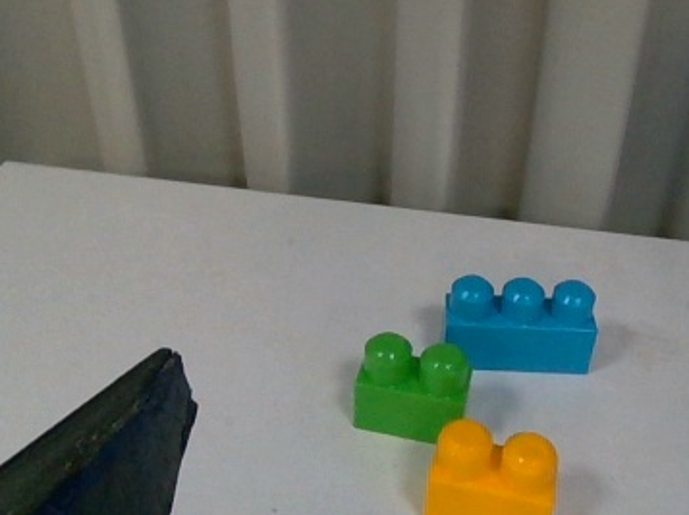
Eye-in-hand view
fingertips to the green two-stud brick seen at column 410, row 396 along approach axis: 25 cm.
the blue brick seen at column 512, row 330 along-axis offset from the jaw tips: 31 cm.
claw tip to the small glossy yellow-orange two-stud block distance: 30 cm.
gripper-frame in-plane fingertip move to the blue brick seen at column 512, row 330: 5 cm right and 23 cm down.
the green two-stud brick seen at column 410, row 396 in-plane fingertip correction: 2 cm left and 23 cm down.
